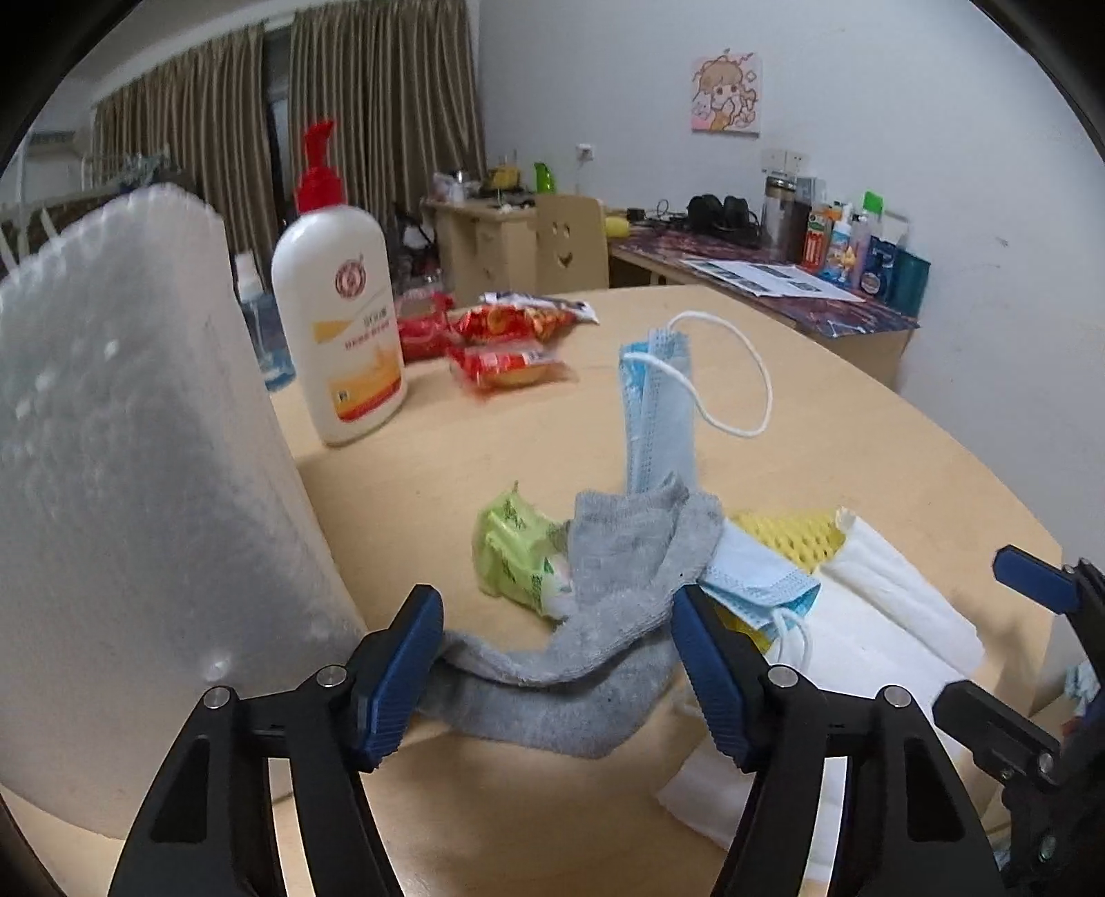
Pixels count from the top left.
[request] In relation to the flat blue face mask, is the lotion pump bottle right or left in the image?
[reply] Left.
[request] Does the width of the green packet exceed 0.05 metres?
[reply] No.
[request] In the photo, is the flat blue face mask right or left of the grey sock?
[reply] Right.
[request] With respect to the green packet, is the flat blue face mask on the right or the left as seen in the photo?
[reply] Right.
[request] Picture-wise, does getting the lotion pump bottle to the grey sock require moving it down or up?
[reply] Down.
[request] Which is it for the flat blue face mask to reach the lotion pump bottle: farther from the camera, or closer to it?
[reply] Farther.
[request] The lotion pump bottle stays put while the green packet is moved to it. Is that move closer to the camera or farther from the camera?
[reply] Farther.
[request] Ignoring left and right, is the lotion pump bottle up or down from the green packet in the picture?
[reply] Up.
